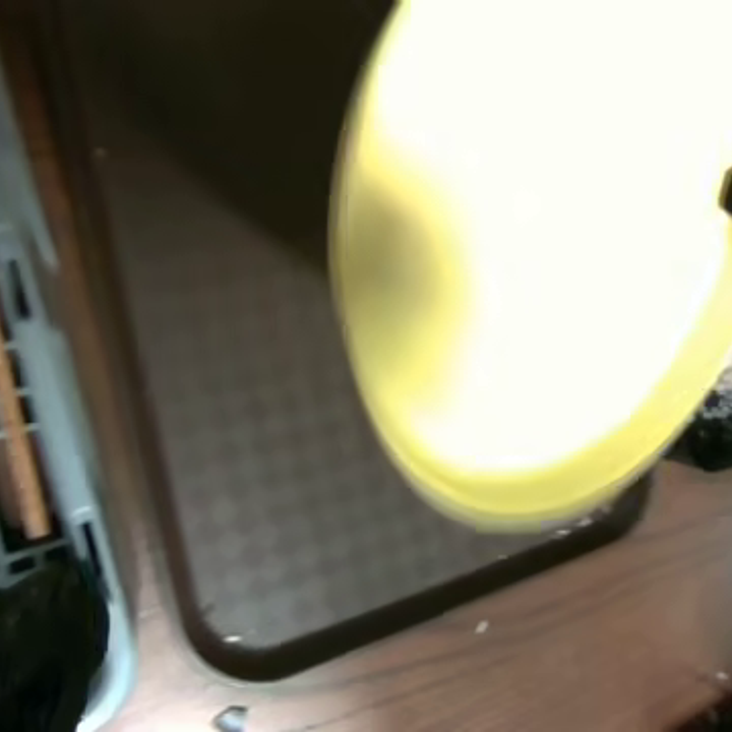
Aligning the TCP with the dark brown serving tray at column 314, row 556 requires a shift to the left.
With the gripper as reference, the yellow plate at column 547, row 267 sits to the right.
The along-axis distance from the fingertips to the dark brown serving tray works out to 192 mm.
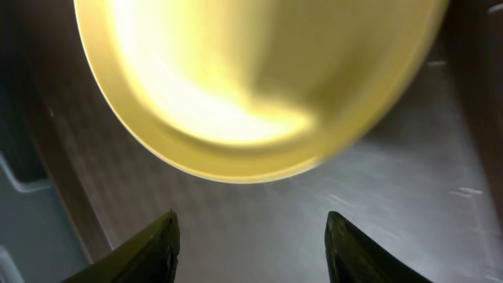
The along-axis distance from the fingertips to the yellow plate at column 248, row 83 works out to 71 mm.
